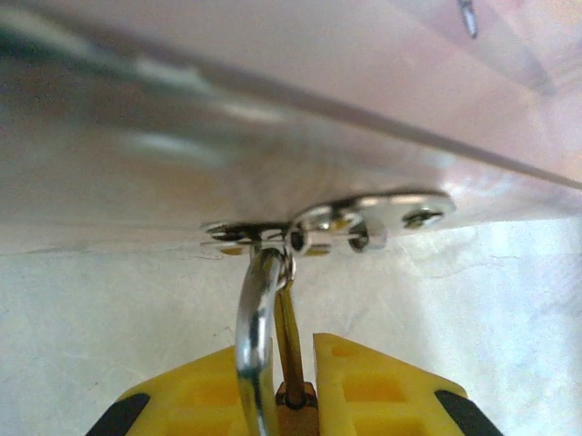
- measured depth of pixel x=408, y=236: 19.9cm
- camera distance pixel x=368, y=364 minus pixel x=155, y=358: -3.2cm
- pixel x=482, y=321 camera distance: 24.7cm
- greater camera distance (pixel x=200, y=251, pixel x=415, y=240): pixel x=415, y=240
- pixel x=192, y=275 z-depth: 11.5cm
